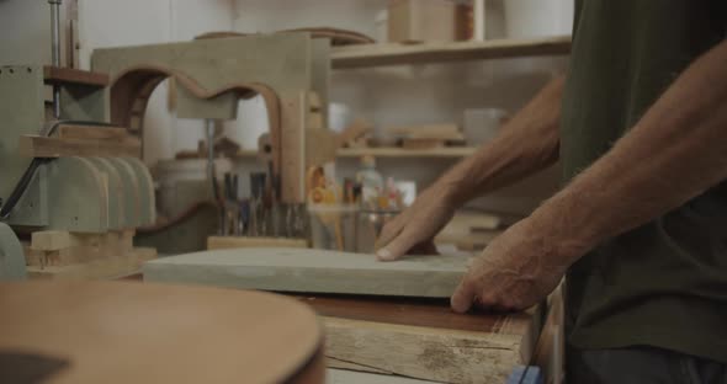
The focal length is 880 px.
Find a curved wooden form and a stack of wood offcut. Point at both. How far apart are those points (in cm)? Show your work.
Curved wooden form: at (153, 75), depth ≈ 193.5 cm
Stack of wood offcut: at (84, 255), depth ≈ 146.0 cm
Difference across the image ≈ 36.2 cm
Depth difference = 193.5 − 146.0 = 47.5 cm
Straight-line distance = √(difference across the image² + depth difference²) = √(36.2² + 47.5²) = 59.7 cm
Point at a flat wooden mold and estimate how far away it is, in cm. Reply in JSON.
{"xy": [312, 271], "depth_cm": 132.4}
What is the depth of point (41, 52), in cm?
144.8
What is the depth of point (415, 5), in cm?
284.6
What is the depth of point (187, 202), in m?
1.966
